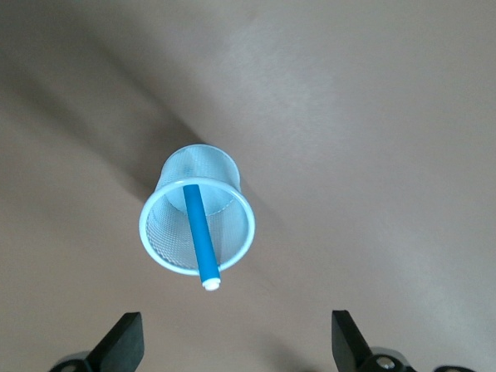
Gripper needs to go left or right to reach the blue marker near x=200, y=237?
Left
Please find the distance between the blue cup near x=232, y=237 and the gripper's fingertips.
Approx. 0.126 metres
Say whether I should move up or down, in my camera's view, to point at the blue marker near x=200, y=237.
Up
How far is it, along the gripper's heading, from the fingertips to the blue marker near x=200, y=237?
Approx. 0.104 metres
